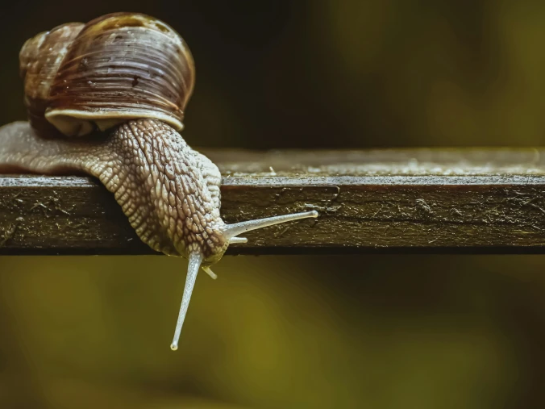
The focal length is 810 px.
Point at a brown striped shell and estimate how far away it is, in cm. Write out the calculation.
Position in the image: (106, 74)
Endpoints: (24, 84), (193, 64)
Span in the image = √((193 - 24)² + (84 - 64)²) = 170 px
True span ≈ 3.8 cm
Depth = focal length × true span / span in the image = 810 × 3.8 / 170 = 18.1 cm
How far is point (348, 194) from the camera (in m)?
0.166
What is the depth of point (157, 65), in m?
0.181
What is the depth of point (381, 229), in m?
0.167
